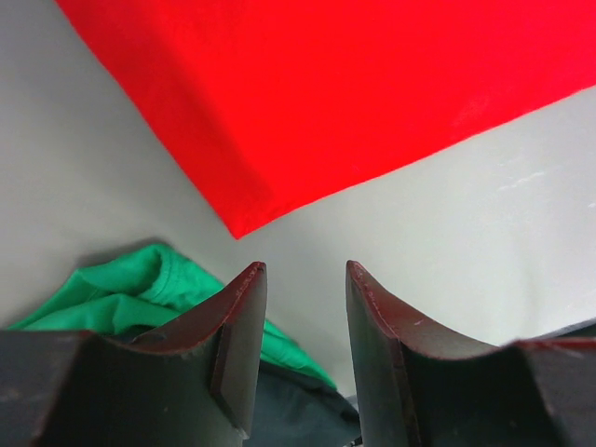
What's the camera's distance to the spot at (197, 174), in cm? Just the number. 17.3
Give the depth of the spot at (539, 336) relative to the camera. (in cm) Just the number. 31.3
The spot at (237, 148) — depth, in cm? Just the number. 16.5
Could you tell me how far apart the spot at (237, 148) and the spot at (502, 274) really are, in cm? Just the number. 20.0
Compared with the spot at (502, 274), is the spot at (219, 264) farther from the camera? True or false? False
Please determine how far apart the spot at (219, 264) and the spot at (539, 336) are. (in cm) Just the number. 28.4
What depth would a depth sensor at the camera report for the spot at (333, 397), in cm? Just the number. 29.1
